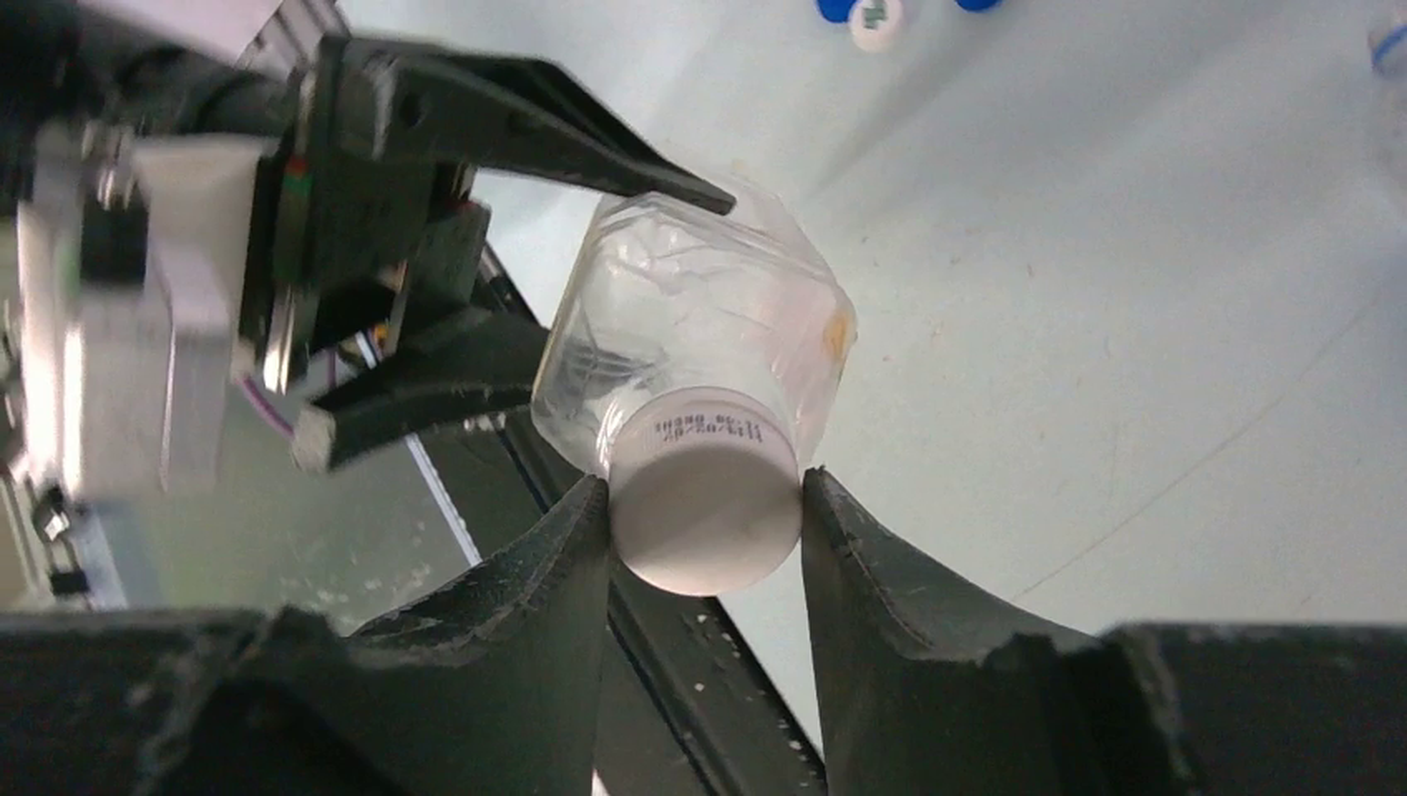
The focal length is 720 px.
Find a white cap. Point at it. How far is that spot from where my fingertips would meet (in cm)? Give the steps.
Where the fingertips would meet: at (706, 485), depth ~ 14.9 cm
White cap: at (705, 471), depth ~ 13.7 cm
Ahead = object depth - fingertip depth = 13.7 - 14.9 = -1.2 cm
Right of the fingertips ~ 0.0 cm
Down from the fingertips ~ -0.4 cm
Distance = sqrt(ahead**2 + right**2 + down**2) = sqrt((-1.2)**2 + 0.0**2 + (-0.4)**2) = 1.3 cm
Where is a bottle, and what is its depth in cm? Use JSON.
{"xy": [701, 340], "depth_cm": 17.3}
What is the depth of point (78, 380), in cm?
11.9
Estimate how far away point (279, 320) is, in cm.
18.2
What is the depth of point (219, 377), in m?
0.130
